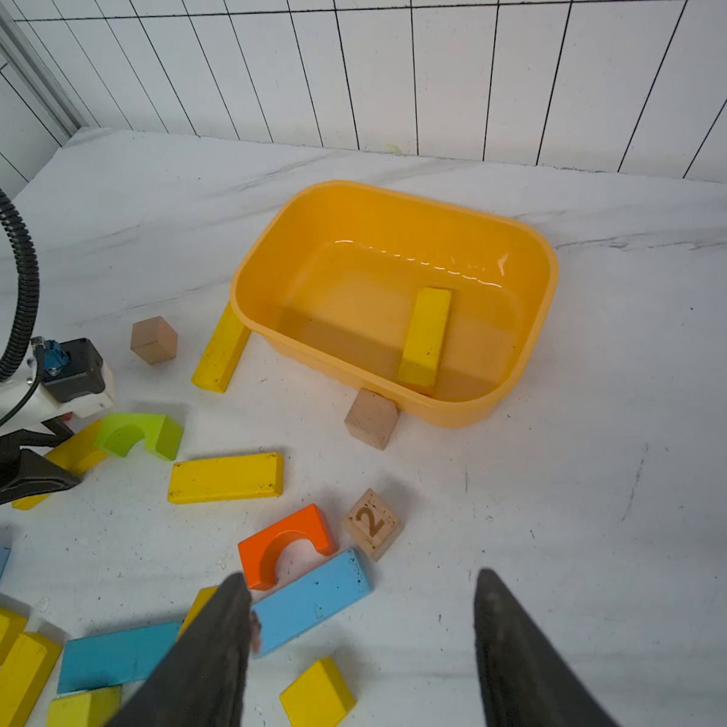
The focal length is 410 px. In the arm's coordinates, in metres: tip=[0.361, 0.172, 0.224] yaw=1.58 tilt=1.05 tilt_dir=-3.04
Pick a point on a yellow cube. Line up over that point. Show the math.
Yellow cube: at (319, 700)
Going straight down, the gripper lands at: (408, 628)
Offset right in the image: about -0.051 m
Offset up in the image: about -0.034 m
Image right, in the arm's axes = (cos(yaw), sin(yaw)) = (cos(1.58), sin(1.58)) = (-0.009, 1.000)
Image up, in the arm's axes = (-sin(yaw), cos(yaw)) = (-1.000, -0.009)
Move = offset right * image right + offset up * image up = -0.051 * (-0.009, 1.000) + (-0.034) * (-1.000, -0.009) = (0.034, -0.051) m
New position = tip + move = (0.361, 0.172) + (0.034, -0.051) = (0.395, 0.121) m
Distance to move = sqrt(0.034^2 + (-0.051)^2) = 0.061 m
Lined up to begin with (within 0.02 m)? 0.061 >= 0.02, so no
